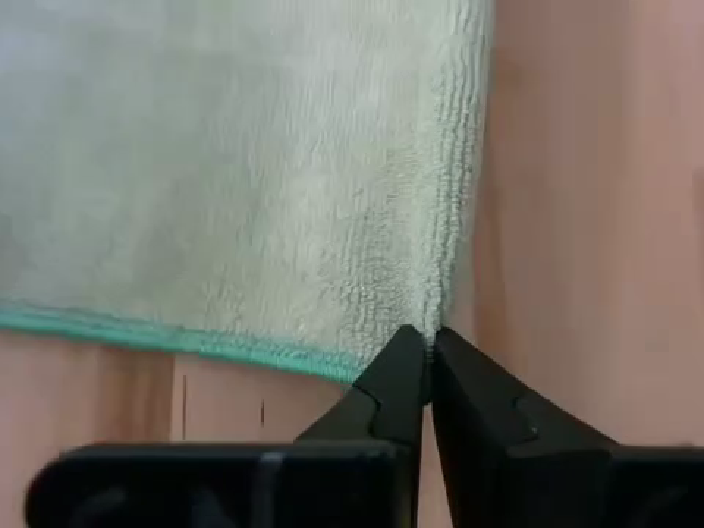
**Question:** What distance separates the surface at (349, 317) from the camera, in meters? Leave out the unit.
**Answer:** 0.131

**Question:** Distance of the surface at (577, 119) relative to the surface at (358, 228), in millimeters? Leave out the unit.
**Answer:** 91

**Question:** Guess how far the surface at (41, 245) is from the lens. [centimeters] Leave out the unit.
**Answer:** 13.1

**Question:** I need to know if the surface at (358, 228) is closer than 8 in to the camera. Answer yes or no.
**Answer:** yes

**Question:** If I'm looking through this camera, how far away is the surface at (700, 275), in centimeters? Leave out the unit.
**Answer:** 15.8

